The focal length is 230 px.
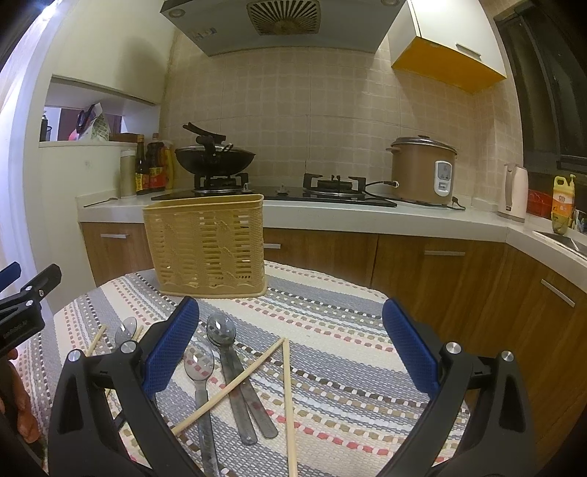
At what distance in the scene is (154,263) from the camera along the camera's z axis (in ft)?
1.025

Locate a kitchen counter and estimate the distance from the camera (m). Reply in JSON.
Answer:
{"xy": [367, 216], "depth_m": 0.479}

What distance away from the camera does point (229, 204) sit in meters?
0.287

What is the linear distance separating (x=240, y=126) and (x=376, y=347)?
1.081 metres

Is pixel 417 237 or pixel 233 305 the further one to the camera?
pixel 417 237

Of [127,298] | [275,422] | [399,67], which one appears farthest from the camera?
[399,67]

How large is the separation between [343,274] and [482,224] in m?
0.425

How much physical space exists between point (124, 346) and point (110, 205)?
0.732 metres

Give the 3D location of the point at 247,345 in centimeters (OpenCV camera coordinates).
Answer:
(-5.1, 12.3, 23.6)

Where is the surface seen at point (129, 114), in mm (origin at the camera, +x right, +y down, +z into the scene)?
(-994, -757, 954)

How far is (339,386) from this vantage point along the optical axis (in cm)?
18.0

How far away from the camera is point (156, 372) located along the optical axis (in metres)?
0.060

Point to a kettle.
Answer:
[514, 190]

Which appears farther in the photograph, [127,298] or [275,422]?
[127,298]

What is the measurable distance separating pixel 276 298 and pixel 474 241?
1.828 feet

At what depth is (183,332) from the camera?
88mm

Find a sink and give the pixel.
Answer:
(561, 238)

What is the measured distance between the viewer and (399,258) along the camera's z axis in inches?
20.51

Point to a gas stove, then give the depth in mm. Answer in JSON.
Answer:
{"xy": [221, 183], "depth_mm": 779}

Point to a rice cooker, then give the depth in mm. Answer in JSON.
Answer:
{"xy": [421, 168], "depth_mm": 673}

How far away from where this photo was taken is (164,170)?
3.088ft

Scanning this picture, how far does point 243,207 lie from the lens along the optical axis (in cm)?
29.1
